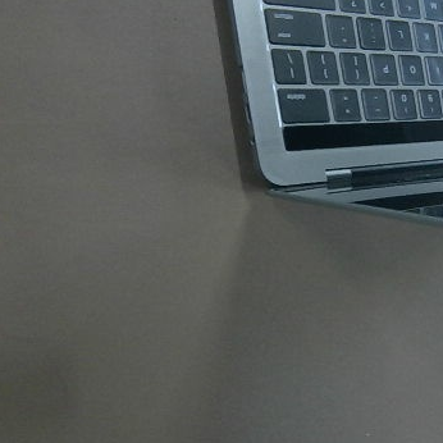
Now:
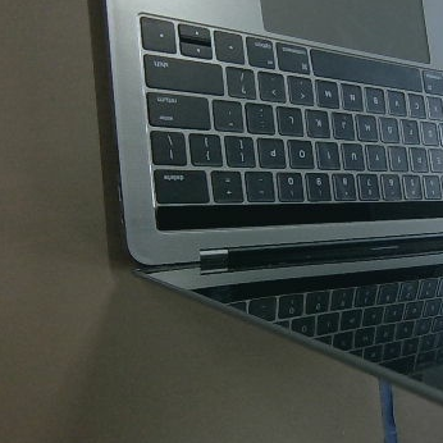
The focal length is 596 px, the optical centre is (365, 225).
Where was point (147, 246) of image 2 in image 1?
[278, 166]
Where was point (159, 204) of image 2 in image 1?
[285, 124]
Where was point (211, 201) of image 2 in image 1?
[332, 120]
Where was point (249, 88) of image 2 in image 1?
[358, 2]
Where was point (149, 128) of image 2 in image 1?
[269, 46]
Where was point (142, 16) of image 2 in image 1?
out of view
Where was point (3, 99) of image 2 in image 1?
[131, 20]
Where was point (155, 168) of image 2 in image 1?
[278, 87]
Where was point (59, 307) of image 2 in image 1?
[202, 230]
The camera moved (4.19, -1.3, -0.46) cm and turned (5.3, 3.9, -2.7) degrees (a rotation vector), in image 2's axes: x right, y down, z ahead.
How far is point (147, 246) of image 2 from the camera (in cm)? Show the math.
Same point in image 1: (278, 166)
Lens distortion: small
Corrected for the turn = (278, 166) rotated by (-5.3, -3.9, 2.7) degrees = (238, 216)
Disparity in x = 238 − 147 = 91 px
Pixels from centre = 238 − 365 = -127 px
Depth = (focal length × move right − pixels from centre × move ahead) / disparity = (596 × 4.19 − (-127) × (-0.46)) / 91 = (2497.24 − 58.42) / 91 = 2438.82 / 91 = 26.8 cm
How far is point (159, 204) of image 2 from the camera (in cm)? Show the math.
Same point in image 1: (285, 124)
Lens distortion: small
Corrected for the turn = (285, 124) rotated by (-5.3, -3.9, 2.7) degrees = (248, 175)
Disparity in x = 248 − 159 = 89 px
Pixels from centre = 248 − 365 = -117 px
Depth = (focal length × move right − pixels from centre × move ahead) / disparity = (596 × 4.19 − (-117) × (-0.46)) / 89 = (2497.24 − 53.82) / 89 = 2443.42 / 89 = 27.5 cm
